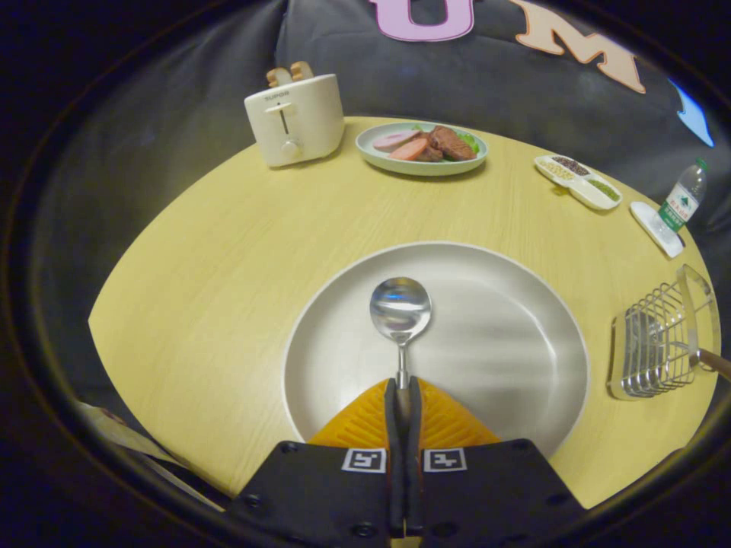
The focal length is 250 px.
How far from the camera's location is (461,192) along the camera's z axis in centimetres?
28.8

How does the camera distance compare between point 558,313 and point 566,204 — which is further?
point 566,204

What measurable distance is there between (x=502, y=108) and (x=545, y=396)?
2.146 ft

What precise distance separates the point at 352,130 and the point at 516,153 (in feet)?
1.143

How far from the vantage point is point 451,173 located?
29.6 cm

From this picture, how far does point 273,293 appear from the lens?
0.230m

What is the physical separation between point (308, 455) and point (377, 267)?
0.159 metres

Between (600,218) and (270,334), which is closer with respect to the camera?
(270,334)

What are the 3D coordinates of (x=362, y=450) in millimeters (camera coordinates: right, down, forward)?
(-4, 68, 65)

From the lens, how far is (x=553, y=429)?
0.098m

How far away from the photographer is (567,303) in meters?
0.178

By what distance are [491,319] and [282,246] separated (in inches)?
8.94

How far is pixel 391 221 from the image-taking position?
10.57 inches

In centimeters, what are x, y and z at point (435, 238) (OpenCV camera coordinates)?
(7.0, -4.2, 24.5)

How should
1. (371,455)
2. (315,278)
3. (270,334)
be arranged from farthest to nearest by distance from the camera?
1. (315,278)
2. (270,334)
3. (371,455)

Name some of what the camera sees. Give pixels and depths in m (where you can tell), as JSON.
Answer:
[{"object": "cream toaster", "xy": [294, 119], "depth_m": 0.295}, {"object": "divided condiment dish", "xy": [579, 180], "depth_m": 0.276}, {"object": "wire cutlery holder", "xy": [657, 343]}, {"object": "wooden-handled utensil", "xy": [714, 361]}, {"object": "round yellow table", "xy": [219, 252], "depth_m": 0.282}, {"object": "large white plate", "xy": [509, 336], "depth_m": 0.162}]

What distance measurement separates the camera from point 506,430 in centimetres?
11.7

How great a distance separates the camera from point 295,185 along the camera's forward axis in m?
0.345
